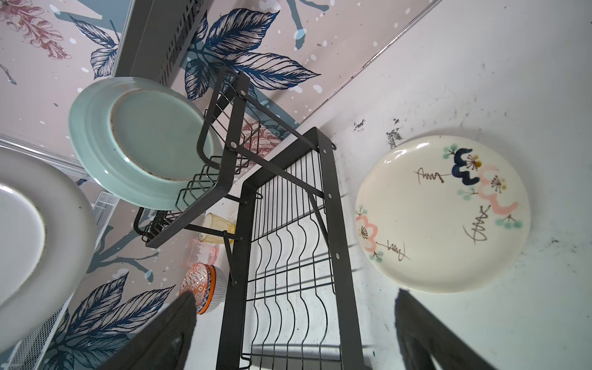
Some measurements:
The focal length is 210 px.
**Question:** I need to center on the pale mint plate at (144, 141). Shift left or right? Tell me briefly.
**Answer:** Left, no doubt.

**Question:** I'd like the distance from the camera to the cream flowered plate at (442, 215). Measure in cm. Tell me briefly.
**Answer:** I'd say 26.9 centimeters.

**Question:** Left or right of the claw is the cream flowered plate at (442, 215)? Tell me briefly.
**Answer:** I'm going with right.

**Question:** How far ahead, along the approach direction, is the pale mint plate at (144, 141) from the gripper fingers? Measure in cm. Tell me briefly.
**Answer:** Approx. 20.3 centimeters.

**Question:** Tool frame: the pale mint plate at (144, 141)'s up/down offset from the tool axis? Measure in cm. Tell me briefly.
**Answer:** Offset is 1.1 centimeters up.

